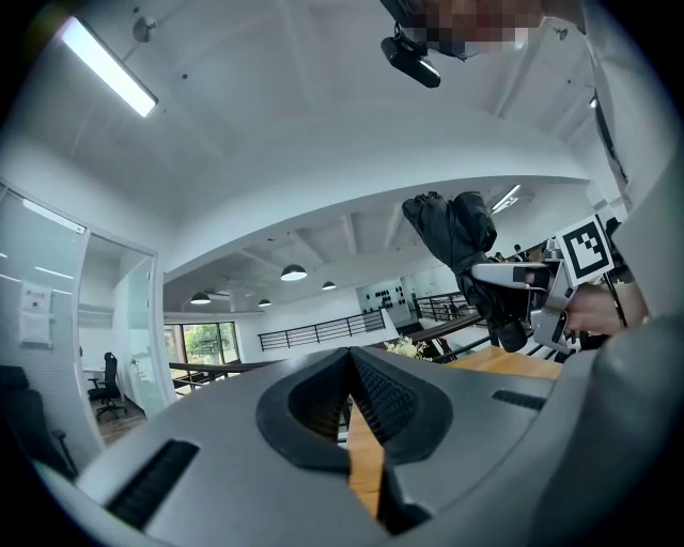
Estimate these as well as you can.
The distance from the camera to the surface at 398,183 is 4 ft.
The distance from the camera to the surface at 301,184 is 5 ft.
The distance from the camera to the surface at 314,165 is 5 ft.
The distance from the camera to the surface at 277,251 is 16 ft.
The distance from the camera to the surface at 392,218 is 16 ft.
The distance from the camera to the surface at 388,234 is 19 ft.
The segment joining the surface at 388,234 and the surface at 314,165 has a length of 16 ft.
